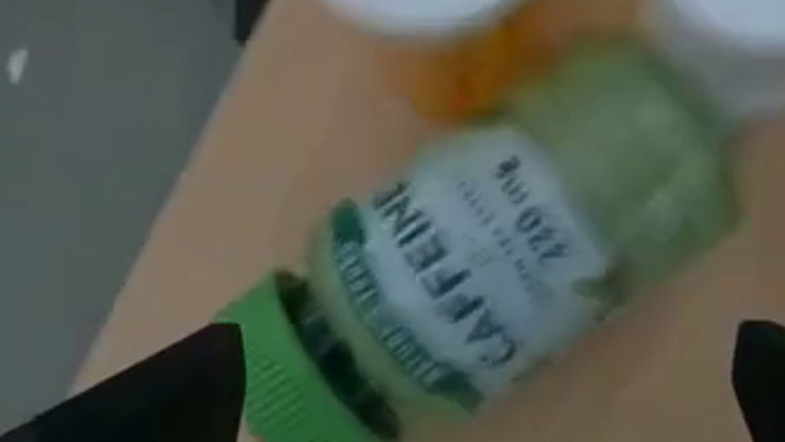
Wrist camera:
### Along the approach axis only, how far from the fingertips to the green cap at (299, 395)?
The remaining forward travel before the fingers are even with the green cap at (299, 395) is 1.2 cm.

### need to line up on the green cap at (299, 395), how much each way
Before approaching the green cap at (299, 395), the arm must first move 3.0 cm to the left and 1.3 cm down.

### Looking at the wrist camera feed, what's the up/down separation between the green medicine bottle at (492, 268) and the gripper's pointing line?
Seen from the wrist camera, the green medicine bottle at (492, 268) sits off the gripper axis vertically, at 0.9 cm up.

